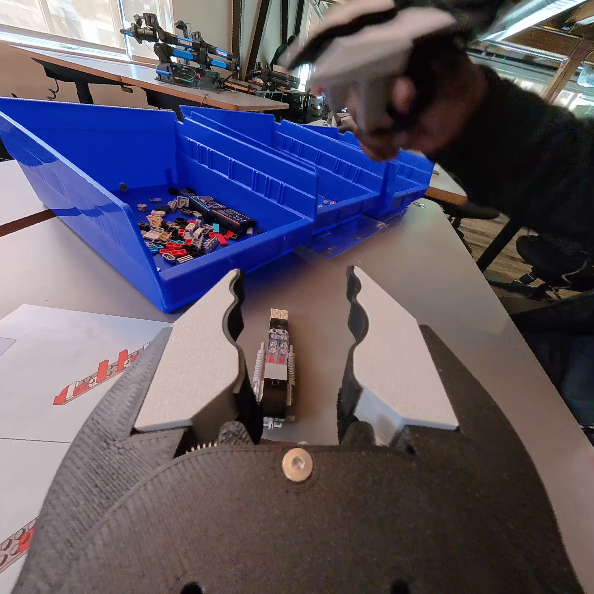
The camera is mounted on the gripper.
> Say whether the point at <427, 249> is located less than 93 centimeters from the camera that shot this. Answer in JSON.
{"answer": true}
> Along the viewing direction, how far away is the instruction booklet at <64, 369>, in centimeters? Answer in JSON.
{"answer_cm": 17}
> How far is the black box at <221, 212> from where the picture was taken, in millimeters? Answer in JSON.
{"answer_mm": 354}
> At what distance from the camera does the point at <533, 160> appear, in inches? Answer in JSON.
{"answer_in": 9}
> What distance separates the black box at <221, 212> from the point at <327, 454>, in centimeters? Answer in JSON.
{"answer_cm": 36}
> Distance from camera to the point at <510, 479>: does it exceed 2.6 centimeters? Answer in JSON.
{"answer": true}
